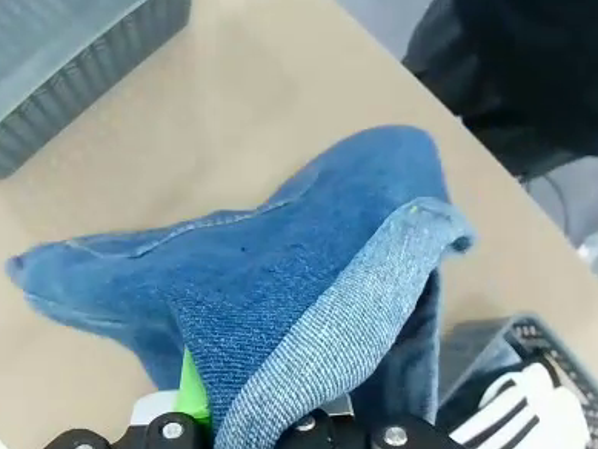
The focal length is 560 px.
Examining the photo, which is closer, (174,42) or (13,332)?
(13,332)

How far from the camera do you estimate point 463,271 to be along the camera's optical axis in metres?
0.586

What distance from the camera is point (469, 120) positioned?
31.95 inches

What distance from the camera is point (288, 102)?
581mm

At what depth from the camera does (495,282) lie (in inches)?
23.24

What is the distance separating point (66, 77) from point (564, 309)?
1.918ft

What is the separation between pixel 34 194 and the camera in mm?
530

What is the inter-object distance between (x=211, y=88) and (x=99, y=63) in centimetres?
12.9

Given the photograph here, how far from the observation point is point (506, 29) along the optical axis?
0.619 metres

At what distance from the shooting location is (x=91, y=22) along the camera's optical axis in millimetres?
556

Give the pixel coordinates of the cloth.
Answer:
(285, 297)

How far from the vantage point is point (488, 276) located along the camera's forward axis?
59.0 centimetres

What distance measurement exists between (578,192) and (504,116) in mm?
1053

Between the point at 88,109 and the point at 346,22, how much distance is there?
0.991 ft

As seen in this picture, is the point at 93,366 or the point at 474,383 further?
the point at 93,366

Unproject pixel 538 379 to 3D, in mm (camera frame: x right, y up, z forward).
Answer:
(204, -130, 431)

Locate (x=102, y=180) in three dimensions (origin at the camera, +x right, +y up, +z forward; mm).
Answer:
(-200, 44, 543)

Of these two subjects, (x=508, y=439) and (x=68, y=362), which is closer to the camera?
(x=508, y=439)
